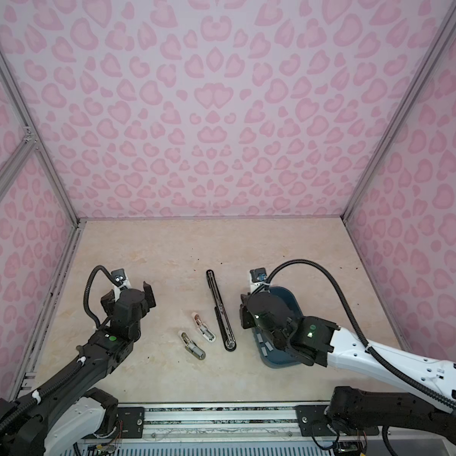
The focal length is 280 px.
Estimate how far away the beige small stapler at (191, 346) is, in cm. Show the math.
Endpoints: (178, 333), (204, 359)
Real size ≈ 11.2 cm
Apparent size = sqrt((204 - 178)^2 + (359 - 333)^2) = 37 px
Depth = focal length * real size / apparent size = 280 * 11.2 / 37 = 84.8 cm
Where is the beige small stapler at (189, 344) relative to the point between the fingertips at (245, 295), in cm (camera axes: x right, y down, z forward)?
-15.8, 16.5, 8.3
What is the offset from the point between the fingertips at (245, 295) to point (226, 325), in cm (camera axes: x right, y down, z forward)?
-4.1, 11.6, 11.4
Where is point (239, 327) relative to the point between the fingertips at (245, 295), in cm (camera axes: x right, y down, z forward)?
0.3, 13.0, 13.7
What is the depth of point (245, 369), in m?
0.841
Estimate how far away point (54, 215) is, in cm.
112.3
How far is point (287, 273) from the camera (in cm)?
106.1
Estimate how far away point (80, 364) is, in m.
0.532
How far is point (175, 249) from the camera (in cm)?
113.2
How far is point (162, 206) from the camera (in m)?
1.226
